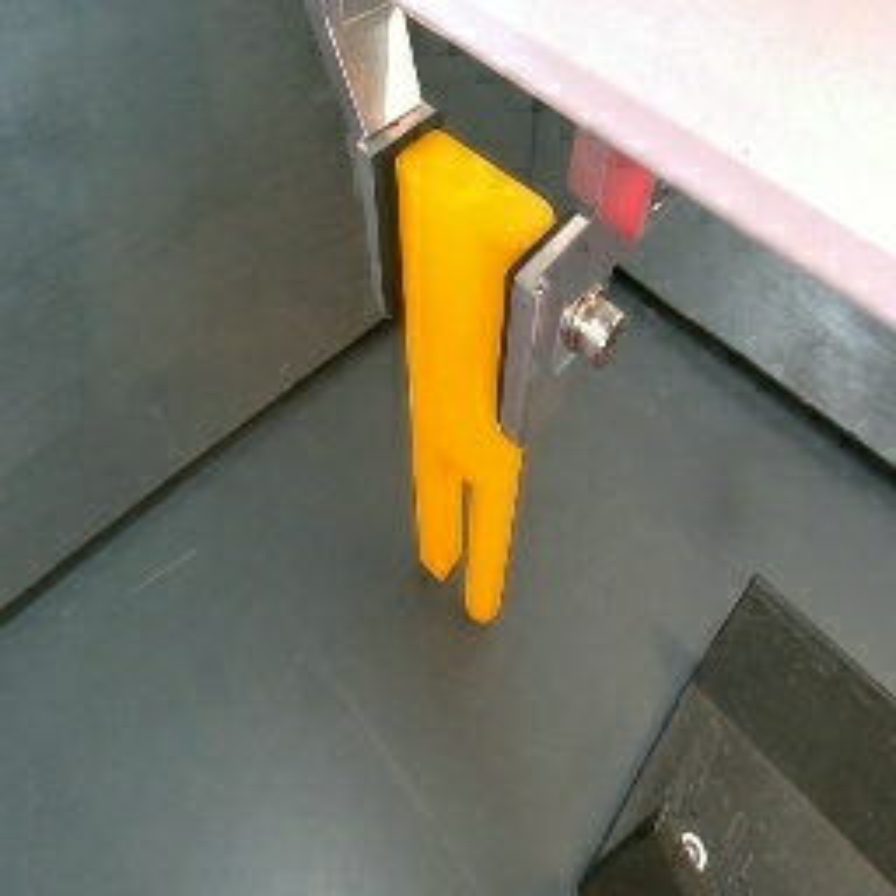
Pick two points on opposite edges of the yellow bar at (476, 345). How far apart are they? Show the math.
Real span: about 14.4 cm
Endpoints: (476, 159), (476, 617)
Span in pixels = 617 - 159 = 458 px
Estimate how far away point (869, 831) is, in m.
0.189
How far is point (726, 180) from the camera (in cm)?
6.2
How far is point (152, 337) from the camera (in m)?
0.247
